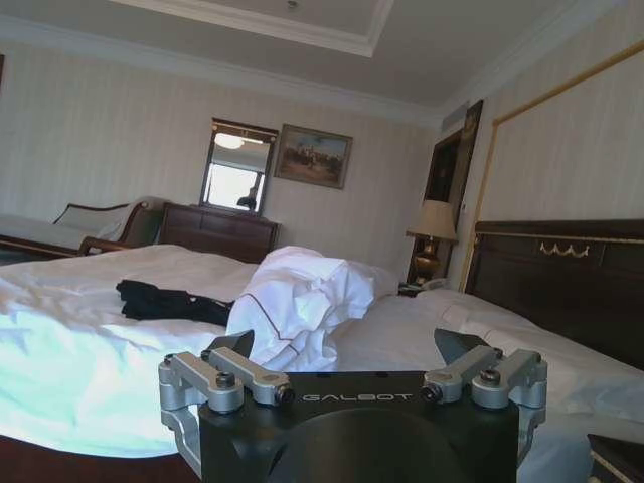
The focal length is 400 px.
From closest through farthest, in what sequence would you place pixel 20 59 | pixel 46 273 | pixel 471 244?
pixel 46 273, pixel 471 244, pixel 20 59

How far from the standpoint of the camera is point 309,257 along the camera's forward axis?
45.49 inches

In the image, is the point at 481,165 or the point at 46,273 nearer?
the point at 46,273

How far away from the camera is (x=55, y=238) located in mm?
3565

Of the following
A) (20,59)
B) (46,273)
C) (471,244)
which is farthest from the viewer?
(20,59)

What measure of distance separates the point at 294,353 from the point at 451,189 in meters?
3.113

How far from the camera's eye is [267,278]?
0.991m

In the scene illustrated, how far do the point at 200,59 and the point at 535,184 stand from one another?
3590 mm

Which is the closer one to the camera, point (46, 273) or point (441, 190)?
point (46, 273)

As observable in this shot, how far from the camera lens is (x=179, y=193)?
435.6cm

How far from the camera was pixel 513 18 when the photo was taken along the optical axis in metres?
2.535

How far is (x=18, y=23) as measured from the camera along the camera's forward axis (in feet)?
13.611

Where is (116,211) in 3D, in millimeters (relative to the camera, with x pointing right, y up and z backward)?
(-2236, 376, -4260)

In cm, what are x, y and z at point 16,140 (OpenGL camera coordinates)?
(-328.7, 113.9, -421.6)

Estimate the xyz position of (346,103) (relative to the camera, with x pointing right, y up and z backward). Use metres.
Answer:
(0.256, 1.593, -4.400)

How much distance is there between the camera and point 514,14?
2497 mm

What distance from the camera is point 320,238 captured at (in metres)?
4.480

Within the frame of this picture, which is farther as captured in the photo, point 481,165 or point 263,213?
point 263,213

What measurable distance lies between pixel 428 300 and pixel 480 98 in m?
1.983

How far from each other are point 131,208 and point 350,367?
3248 millimetres

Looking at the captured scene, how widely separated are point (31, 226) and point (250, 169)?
2.177m

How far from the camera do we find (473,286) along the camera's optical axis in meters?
2.733

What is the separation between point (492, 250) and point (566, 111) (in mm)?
899
